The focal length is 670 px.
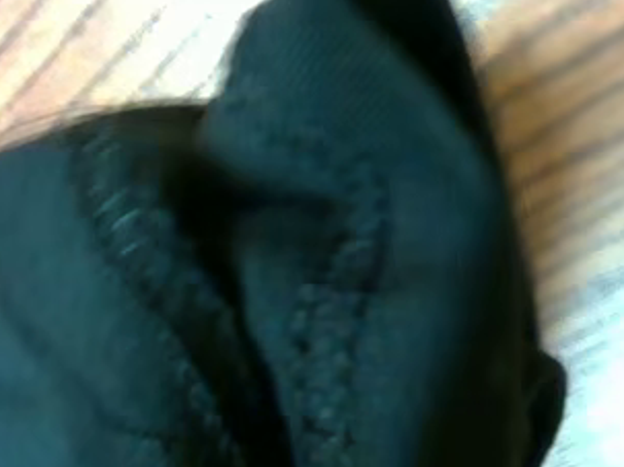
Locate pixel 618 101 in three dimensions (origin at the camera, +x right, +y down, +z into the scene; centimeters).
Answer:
(6.8, -2.9, 14.3)

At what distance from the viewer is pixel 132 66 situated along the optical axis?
0.17 metres

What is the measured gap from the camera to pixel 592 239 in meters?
0.15

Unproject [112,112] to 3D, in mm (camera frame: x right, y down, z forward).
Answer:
(-48, -29, 170)

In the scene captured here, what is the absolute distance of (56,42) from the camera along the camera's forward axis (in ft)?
0.59

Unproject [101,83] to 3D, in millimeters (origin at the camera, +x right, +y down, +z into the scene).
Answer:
(-53, -38, 179)

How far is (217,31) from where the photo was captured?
0.542ft

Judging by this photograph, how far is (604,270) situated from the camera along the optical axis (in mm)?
156

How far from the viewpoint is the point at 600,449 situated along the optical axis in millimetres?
173

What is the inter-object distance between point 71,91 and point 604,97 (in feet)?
0.44

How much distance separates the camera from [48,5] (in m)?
0.18

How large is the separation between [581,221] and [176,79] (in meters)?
0.11

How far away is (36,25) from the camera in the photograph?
17.9cm

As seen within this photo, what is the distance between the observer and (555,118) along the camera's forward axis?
0.15 metres

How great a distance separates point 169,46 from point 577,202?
106 millimetres
